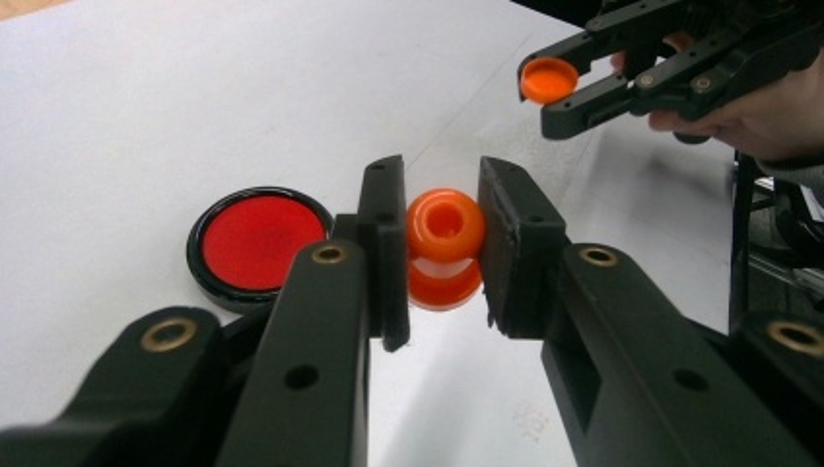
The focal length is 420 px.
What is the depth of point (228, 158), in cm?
24.4
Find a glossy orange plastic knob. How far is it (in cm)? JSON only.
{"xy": [444, 216], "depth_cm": 10.4}
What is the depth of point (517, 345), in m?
0.199
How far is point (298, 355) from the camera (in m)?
0.055
